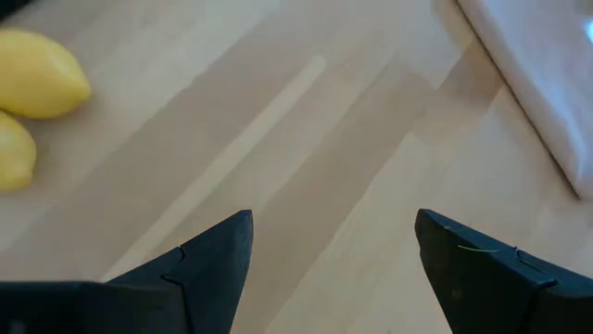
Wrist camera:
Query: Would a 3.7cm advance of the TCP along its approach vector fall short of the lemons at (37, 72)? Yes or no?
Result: yes
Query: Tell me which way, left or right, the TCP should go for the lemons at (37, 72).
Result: left
